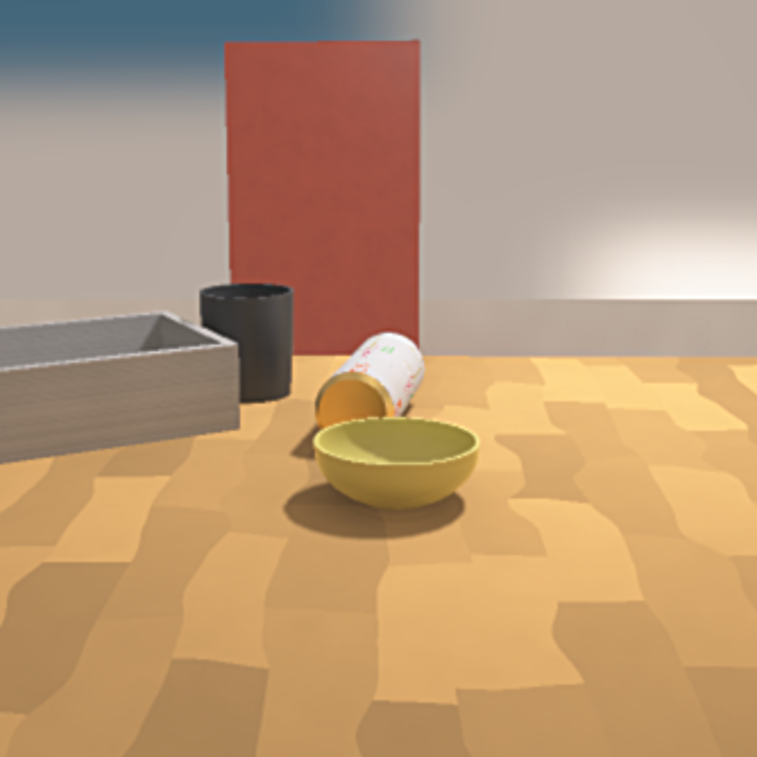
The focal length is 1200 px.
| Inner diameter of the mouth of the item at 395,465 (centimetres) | 9.1 |
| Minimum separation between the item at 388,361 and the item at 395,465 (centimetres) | 3.5 |
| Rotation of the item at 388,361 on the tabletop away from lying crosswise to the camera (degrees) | 79 |
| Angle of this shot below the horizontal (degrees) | 14 |
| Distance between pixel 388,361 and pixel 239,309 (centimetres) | 13.2 |
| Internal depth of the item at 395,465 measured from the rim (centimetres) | 3.0 |
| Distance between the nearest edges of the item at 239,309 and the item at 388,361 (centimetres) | 5.2 |
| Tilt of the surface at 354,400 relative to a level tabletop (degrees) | 90 |
